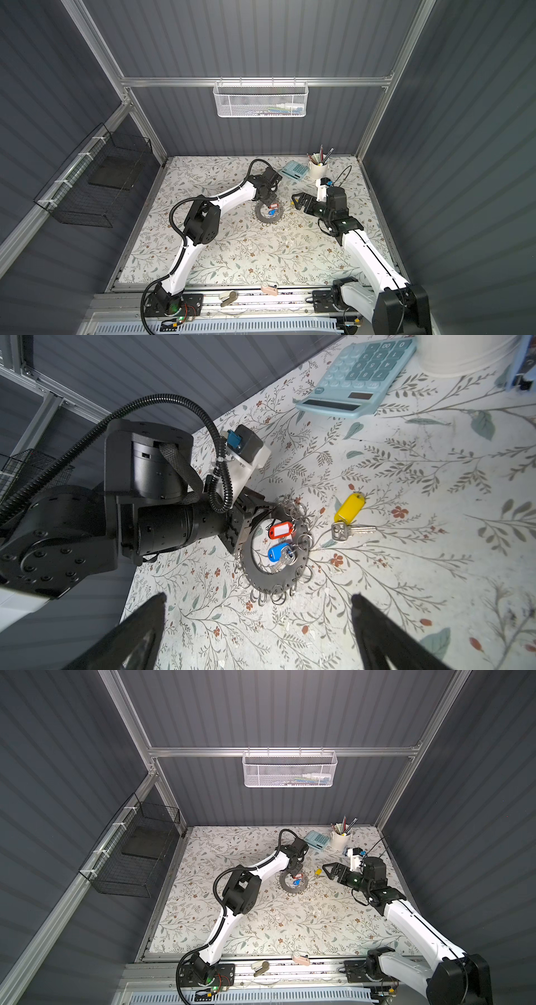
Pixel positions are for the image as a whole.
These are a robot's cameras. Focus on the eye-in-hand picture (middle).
<question>whats the distance to the yellow key at pixel column 349, row 508 from the gripper fingers
No need to be exact. Use a full sentence.</question>
<answer>Right now, the yellow key at pixel column 349, row 508 is 205 mm from the gripper tips.</answer>
<question>whats the distance to the red key at pixel column 280, row 530 from the gripper fingers
No need to be exact. Use a full sentence.</question>
<answer>Right now, the red key at pixel column 280, row 530 is 205 mm from the gripper tips.</answer>
